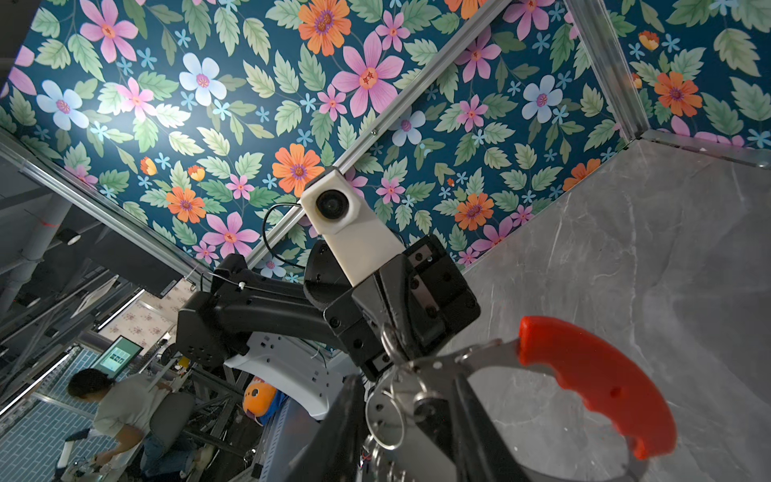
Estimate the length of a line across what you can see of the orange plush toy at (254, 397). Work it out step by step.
Actual size ≈ 9.3 cm
Edges: (245, 391), (269, 407)
Size in pixels = √((269 − 245)² + (407 − 391)²) = 29 px
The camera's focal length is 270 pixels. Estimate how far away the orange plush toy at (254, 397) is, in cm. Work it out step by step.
Distance from the camera = focal length × actual size / size in pixels = 270 × 9.3 / 29 = 86.6 cm
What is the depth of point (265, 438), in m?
0.845
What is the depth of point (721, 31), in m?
0.359
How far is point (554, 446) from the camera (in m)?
0.349
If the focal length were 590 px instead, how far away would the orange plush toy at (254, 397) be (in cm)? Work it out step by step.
Distance from the camera = focal length × actual size / size in pixels = 590 × 9.3 / 29 = 189.2 cm
